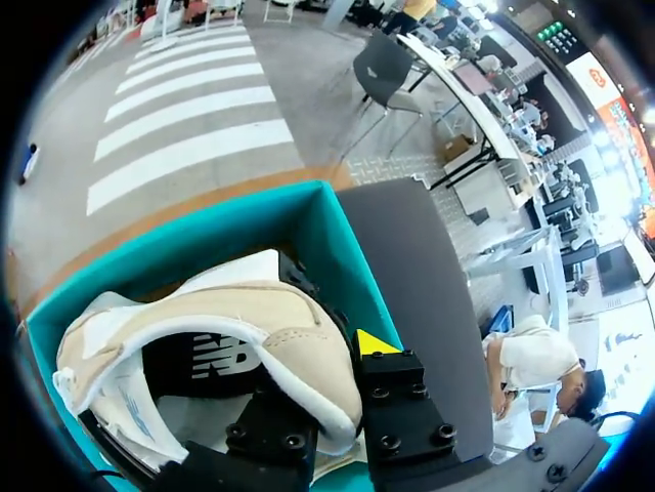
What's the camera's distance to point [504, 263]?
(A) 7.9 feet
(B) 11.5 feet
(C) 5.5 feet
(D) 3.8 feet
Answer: D
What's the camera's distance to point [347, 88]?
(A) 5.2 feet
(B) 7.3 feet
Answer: A
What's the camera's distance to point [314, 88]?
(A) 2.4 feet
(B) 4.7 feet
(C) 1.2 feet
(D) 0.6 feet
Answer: B
